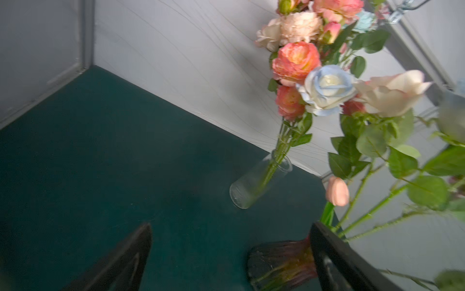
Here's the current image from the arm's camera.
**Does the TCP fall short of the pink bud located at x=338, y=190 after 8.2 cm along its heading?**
yes

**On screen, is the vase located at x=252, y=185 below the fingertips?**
No.

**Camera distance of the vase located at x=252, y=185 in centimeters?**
It's 45.5 cm away.

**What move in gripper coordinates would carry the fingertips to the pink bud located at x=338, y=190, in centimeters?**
The gripper should go 17.8 cm right, 10.0 cm down and 14.2 cm forward.

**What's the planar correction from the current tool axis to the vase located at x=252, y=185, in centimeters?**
Aligning the claw with the vase located at x=252, y=185 in the tool frame takes 6.3 cm right and 22.0 cm down.

